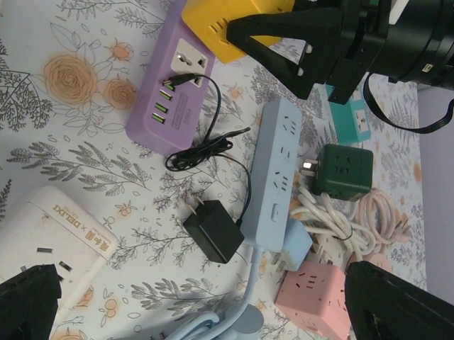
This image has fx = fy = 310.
Right now, the teal power strip at 352,129 is 44 cm from the gripper tips.
Right now, the plug at 211,227 is 18 cm from the gripper tips.
